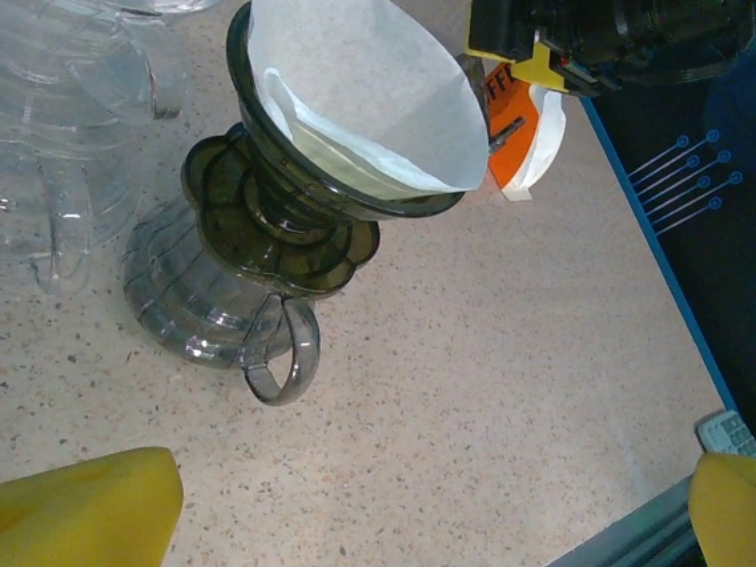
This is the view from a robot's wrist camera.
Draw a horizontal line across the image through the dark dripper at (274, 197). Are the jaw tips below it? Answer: Yes.
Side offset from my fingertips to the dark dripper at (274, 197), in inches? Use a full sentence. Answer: The left/right gap between the gripper fingers and the dark dripper at (274, 197) measures 3 inches to the left.
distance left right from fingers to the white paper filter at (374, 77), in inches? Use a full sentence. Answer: In the left-right direction, the white paper filter at (374, 77) is displaced from the claw by 1 inch to the left.
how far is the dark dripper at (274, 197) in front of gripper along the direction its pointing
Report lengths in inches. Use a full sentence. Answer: The dark dripper at (274, 197) lies ahead of the gripper tips, along the gripper axis, by 5 inches.
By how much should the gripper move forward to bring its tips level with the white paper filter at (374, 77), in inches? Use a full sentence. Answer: The remaining forward travel before the fingers are even with the white paper filter at (374, 77) is 7 inches.
